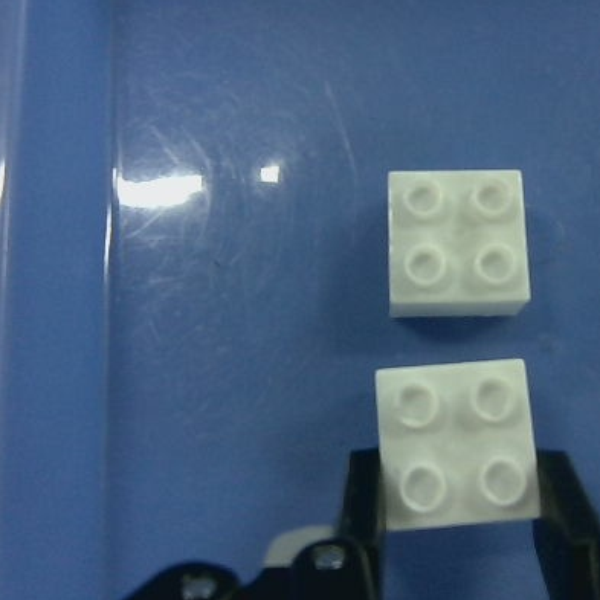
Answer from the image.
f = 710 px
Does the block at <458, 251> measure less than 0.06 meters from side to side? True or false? true
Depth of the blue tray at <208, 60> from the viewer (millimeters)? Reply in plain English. The depth of the blue tray at <208, 60> is 198 millimeters.
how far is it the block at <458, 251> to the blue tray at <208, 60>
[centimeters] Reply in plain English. The 3D distance between the block at <458, 251> and the blue tray at <208, 60> comes to 9.2 centimeters.
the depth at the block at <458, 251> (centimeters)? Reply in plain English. The camera is separated from the block at <458, 251> by 16.3 centimeters.
